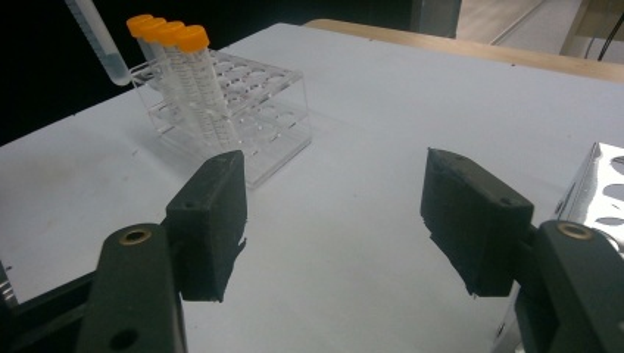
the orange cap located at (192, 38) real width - 1.9 cm
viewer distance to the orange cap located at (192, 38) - 21.2 cm
